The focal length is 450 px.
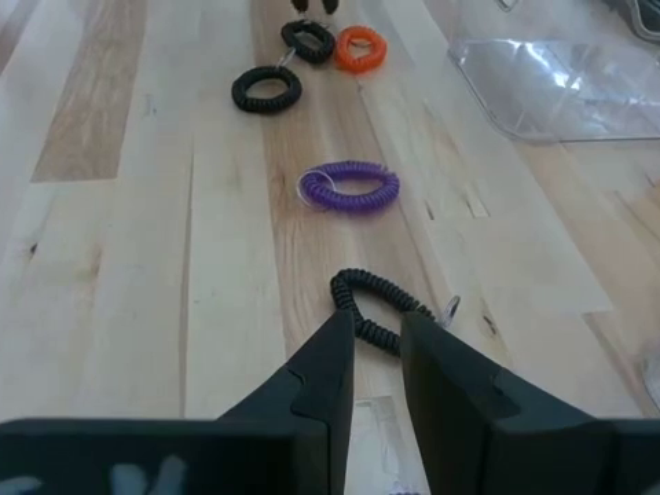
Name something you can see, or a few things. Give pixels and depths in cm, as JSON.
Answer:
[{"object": "black keychain", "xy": [373, 305], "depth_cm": 22.1}]

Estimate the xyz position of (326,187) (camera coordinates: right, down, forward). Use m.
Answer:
(-0.002, -0.035, 0.262)

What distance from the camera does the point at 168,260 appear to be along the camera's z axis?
0.227m

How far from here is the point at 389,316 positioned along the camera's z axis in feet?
0.714

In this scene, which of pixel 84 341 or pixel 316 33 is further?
pixel 316 33

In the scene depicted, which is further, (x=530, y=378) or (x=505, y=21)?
(x=505, y=21)

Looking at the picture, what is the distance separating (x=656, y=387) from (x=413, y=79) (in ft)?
0.869

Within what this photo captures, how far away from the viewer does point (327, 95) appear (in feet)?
1.091

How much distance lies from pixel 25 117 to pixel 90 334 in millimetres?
175

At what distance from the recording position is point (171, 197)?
25.5 cm

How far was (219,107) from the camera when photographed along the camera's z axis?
0.311 m

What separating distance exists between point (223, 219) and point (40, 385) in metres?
0.114

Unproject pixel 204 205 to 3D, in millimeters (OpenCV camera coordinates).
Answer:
(-70, -23, 253)

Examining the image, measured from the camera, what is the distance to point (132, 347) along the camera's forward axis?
0.646ft

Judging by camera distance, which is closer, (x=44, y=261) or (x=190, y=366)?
(x=190, y=366)

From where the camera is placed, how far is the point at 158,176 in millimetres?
264

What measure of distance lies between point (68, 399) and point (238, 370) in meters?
0.068

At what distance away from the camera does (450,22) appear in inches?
16.81
